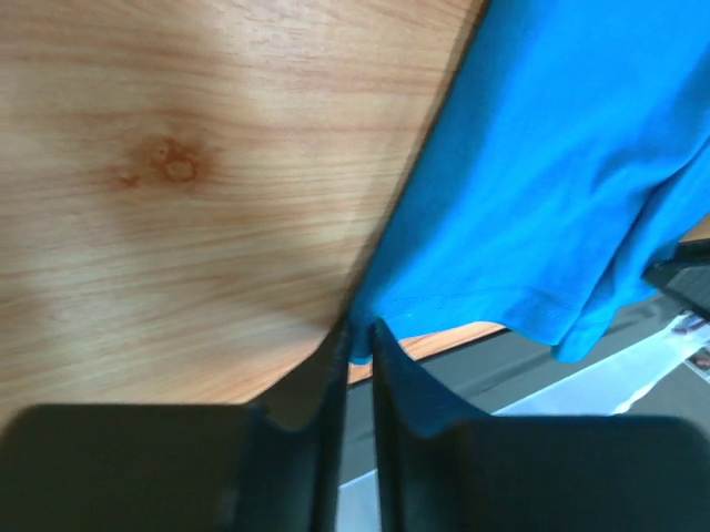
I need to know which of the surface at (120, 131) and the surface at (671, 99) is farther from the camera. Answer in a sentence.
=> It would be the surface at (671, 99).
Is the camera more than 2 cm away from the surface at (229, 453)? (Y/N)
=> Y
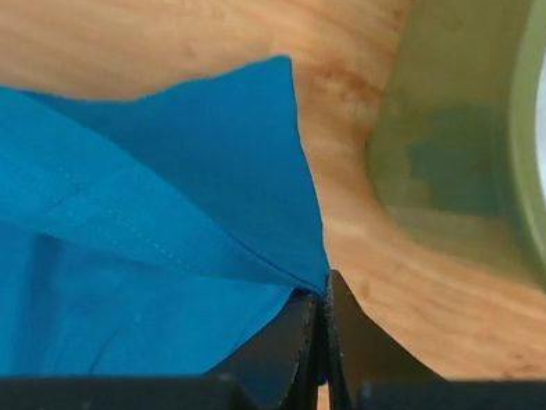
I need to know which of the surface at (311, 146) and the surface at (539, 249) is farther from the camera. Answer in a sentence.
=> It would be the surface at (311, 146).
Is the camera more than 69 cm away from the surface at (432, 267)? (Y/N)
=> N
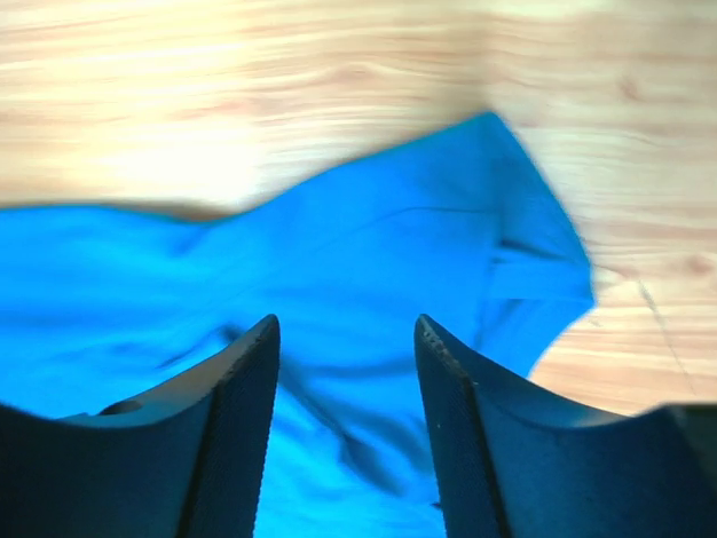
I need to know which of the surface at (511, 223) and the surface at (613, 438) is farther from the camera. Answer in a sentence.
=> It would be the surface at (511, 223).
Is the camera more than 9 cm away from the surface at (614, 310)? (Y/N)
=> Y
